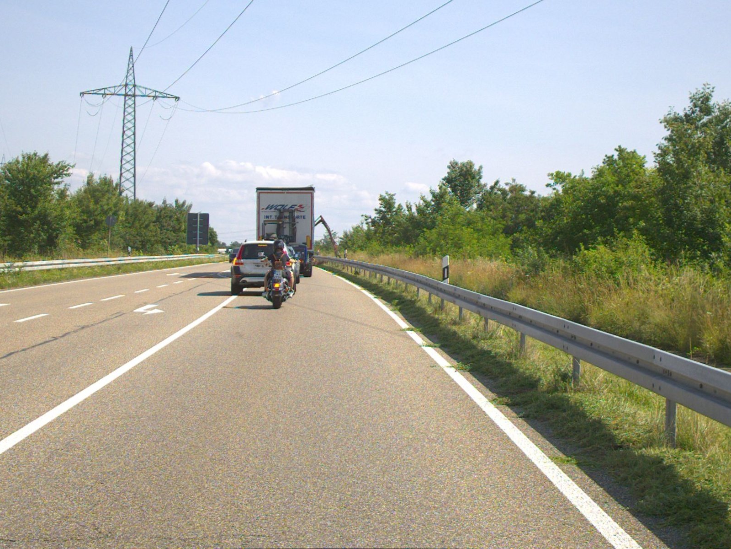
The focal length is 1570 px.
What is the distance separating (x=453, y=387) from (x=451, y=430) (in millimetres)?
3448

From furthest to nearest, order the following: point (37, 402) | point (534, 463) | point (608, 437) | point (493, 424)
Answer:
point (37, 402), point (493, 424), point (608, 437), point (534, 463)

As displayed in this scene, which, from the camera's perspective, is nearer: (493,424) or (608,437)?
(608,437)

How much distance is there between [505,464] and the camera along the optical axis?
10524 millimetres

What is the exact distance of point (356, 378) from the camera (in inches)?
663

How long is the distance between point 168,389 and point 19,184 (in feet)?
211

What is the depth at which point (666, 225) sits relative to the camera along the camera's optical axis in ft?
132

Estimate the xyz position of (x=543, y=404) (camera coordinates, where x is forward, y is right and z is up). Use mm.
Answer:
(13735, 1560, -1125)

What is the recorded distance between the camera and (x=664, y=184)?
4201 cm

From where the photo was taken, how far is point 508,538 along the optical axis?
7936mm

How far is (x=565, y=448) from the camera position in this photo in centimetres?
1129

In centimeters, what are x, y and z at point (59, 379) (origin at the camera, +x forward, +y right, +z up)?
(1638, -321, -110)

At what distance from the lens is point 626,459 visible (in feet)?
33.9

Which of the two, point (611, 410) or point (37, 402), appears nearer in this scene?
point (611, 410)

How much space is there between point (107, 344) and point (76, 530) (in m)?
13.8

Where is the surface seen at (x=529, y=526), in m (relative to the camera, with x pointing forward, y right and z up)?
(8.26, 0.86, -1.32)

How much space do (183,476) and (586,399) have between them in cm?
487

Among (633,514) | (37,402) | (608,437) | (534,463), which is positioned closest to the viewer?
(633,514)

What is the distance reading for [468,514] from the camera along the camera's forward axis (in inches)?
338

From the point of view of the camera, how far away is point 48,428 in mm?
12143

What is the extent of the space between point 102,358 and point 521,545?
11891mm

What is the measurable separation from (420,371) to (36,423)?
20.7ft
